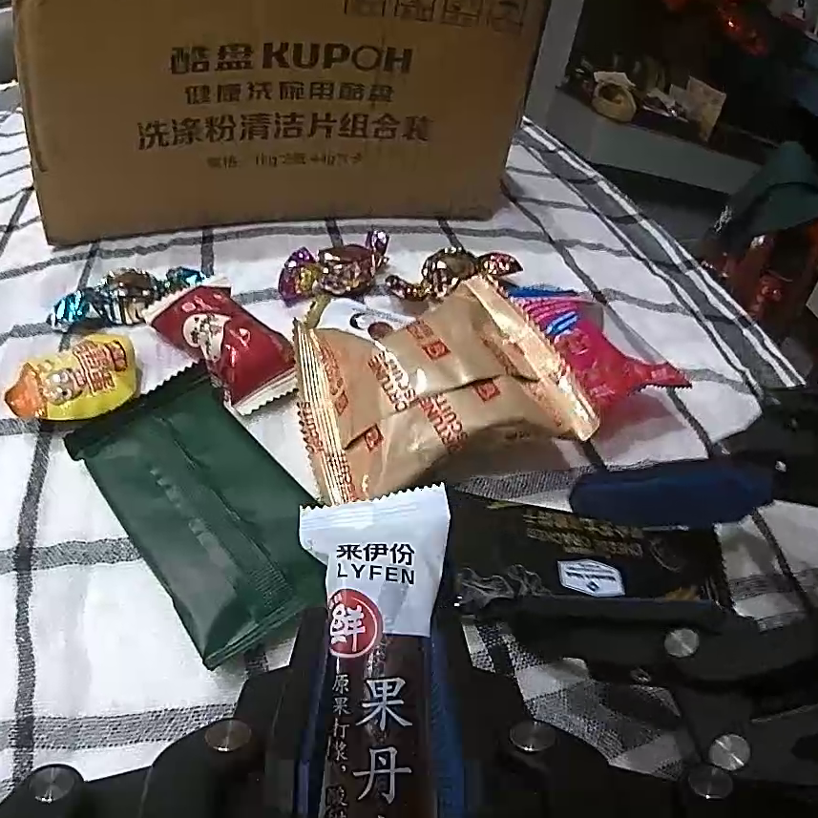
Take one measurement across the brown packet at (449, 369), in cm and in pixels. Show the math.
Real span ≈ 8.2 cm
Edge pixels: (297, 411), (551, 342)
Span in pixels = √((551 - 297)² + (411 - 342)²) = 263 px
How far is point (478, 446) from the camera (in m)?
0.164
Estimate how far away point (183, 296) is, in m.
0.200
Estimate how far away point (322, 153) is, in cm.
24.3
